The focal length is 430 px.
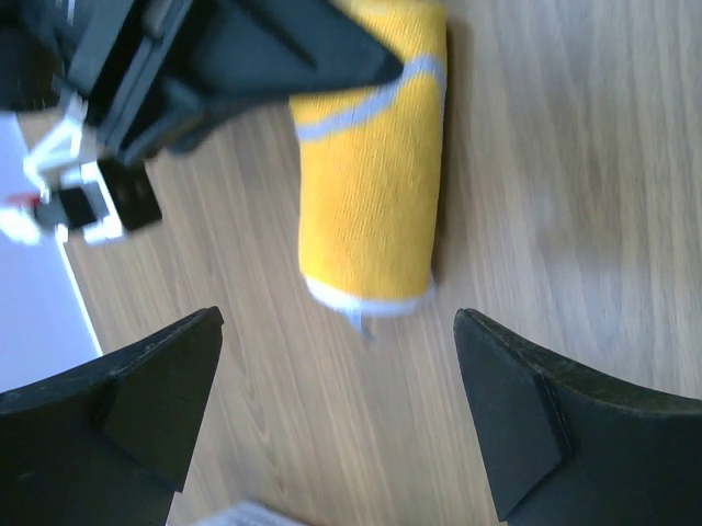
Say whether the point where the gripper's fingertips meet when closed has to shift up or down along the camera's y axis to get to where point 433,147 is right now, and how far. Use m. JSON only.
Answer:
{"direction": "up", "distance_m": 0.070}

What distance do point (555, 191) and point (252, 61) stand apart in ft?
0.451

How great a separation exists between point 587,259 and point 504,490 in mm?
118

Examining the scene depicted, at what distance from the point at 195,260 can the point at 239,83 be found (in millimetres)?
223

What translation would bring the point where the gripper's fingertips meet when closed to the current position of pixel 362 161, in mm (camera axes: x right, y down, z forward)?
(9, -61, 30)

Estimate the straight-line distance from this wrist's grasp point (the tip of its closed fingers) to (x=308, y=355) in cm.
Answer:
17.4

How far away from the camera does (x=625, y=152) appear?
16.5cm

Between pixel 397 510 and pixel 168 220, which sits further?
pixel 168 220

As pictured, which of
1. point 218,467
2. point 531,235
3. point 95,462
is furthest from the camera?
point 218,467

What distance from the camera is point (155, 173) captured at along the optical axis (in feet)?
1.193

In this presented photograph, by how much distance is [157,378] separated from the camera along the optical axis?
103 millimetres

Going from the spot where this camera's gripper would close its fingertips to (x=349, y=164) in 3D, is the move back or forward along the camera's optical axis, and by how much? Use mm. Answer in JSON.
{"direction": "forward", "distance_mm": 31}

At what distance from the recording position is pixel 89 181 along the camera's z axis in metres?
0.205

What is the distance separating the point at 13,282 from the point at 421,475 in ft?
1.720

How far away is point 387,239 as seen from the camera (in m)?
0.189

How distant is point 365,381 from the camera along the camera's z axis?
0.944 ft

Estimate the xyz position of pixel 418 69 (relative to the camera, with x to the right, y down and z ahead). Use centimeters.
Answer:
(2.6, -8.1, 17.3)

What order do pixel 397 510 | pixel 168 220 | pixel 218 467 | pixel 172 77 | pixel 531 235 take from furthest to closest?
pixel 218 467
pixel 168 220
pixel 397 510
pixel 531 235
pixel 172 77

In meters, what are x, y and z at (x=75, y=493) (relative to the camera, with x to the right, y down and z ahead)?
(-0.048, 0.039, 0.074)

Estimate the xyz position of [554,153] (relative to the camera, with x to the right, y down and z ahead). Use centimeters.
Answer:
(8.5, -4.9, 18.0)

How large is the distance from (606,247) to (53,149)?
0.802 feet

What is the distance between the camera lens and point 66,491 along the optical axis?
0.235 ft

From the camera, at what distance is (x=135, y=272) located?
0.442m

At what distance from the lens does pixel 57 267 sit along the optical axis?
548 mm

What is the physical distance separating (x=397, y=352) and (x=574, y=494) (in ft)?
0.632

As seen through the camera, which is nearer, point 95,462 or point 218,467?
point 95,462

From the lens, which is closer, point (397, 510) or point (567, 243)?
point (567, 243)
